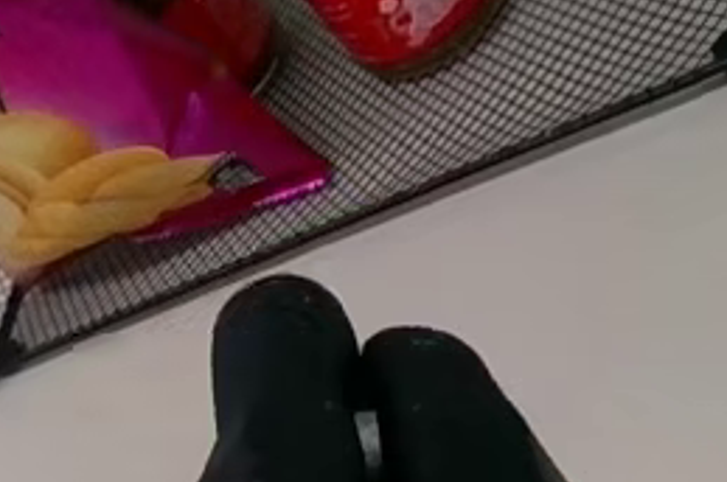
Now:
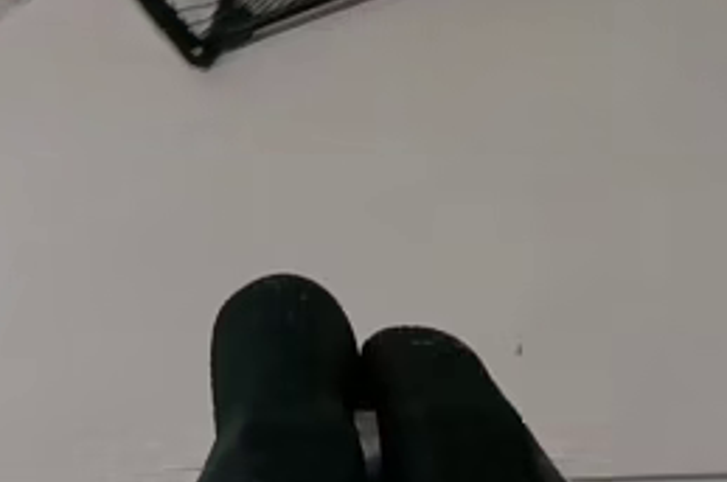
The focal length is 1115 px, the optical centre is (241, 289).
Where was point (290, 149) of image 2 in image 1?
[41, 479]
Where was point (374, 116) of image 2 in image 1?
[97, 451]
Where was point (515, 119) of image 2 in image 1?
[186, 460]
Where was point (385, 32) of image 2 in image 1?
[111, 370]
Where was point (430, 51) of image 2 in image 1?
[138, 392]
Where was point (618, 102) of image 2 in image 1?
hidden
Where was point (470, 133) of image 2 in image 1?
[157, 472]
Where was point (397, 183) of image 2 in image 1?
out of view
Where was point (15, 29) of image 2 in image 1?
out of view
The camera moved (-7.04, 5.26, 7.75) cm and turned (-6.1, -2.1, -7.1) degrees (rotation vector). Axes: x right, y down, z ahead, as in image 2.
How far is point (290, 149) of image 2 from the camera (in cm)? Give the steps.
Match in image 1: (41, 479)
Lens distortion: small
With the camera's turn undone = (41, 479) rotated by (6.1, 2.1, 7.1) degrees = (71, 335)
Disparity in x = 71 − 290 = -219 px
Pixels from centre = 71 − 241 = -170 px
Depth = (focal length × move right − pixels from centre × move ahead) ÷ disparity = (1115 × (-7.04) − (-170) × 7.75) ÷ (-219) = (-7849.6 − (-1317.5)) ÷ (-219) = -6532.1 ÷ (-219) = 29.8 cm
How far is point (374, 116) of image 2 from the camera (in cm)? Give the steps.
Match in image 1: (97, 451)
Lens distortion: small
With the camera's turn undone = (97, 451) rotated by (6.1, 2.1, 7.1) degrees = (128, 315)
Disparity in x = 128 − 374 = -246 px
Pixels from centre = 128 − 241 = -113 px
Depth = (focal length × move right − pixels from centre × move ahead) ÷ disparity = (1115 × (-7.04) − (-113) × 7.75) ÷ (-246) = (-7849.6 − (-875.75)) ÷ (-246) = -6973.85 ÷ (-246) = 28.3 cm
